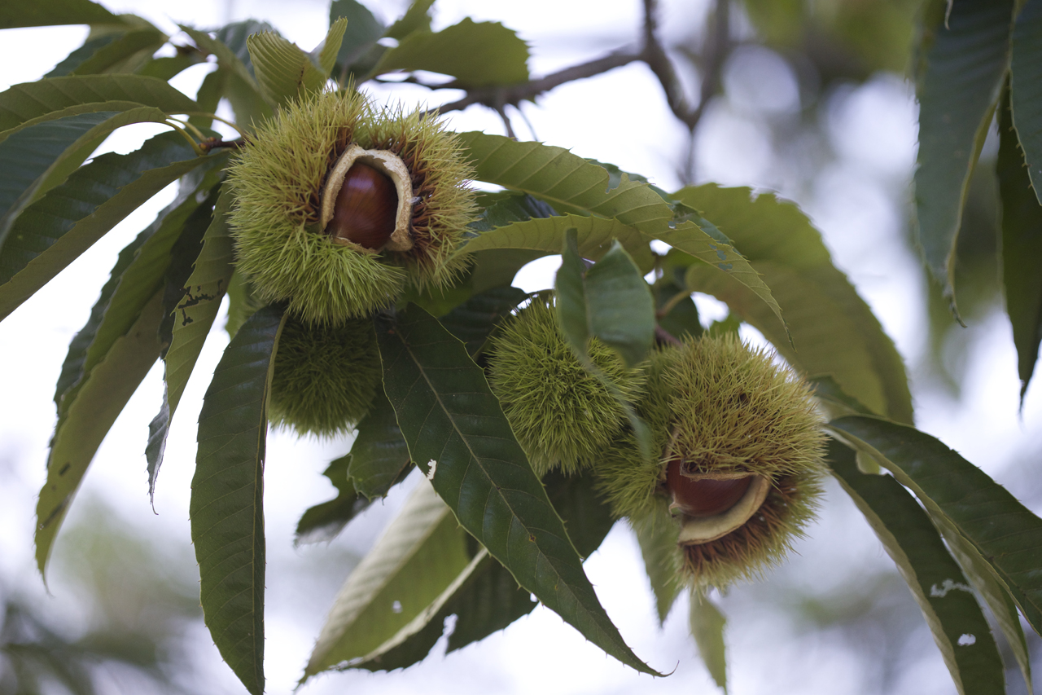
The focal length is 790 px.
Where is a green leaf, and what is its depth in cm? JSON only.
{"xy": [486, 469], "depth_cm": 23.5}
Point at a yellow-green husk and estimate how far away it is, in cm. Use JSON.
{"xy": [297, 195], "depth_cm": 24.0}
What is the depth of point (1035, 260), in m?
0.335
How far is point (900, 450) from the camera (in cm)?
27.3
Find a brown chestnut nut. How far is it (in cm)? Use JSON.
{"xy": [703, 493], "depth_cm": 26.6}
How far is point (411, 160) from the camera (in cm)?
25.2
